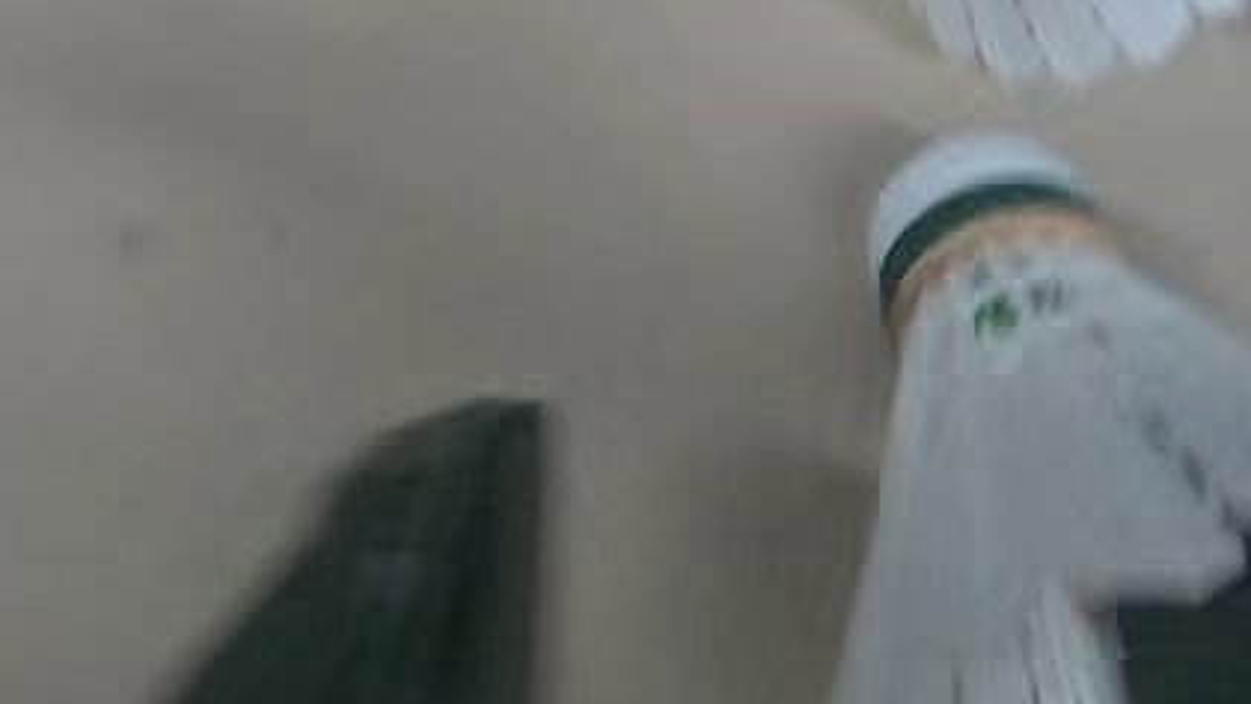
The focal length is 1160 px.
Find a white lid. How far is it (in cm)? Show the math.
Position in the image: (970, 161)
Edge pixels: (868, 230), (1048, 147)
Apparent span = √((1048 - 868)² + (230 - 147)²) = 198 px
Actual span ≈ 2.3 cm
Depth = focal length · actual span / apparent span = 1160 · 2.3 / 198 = 13.5 cm
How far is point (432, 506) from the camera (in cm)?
7.2
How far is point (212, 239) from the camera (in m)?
0.119
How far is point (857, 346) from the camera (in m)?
0.126
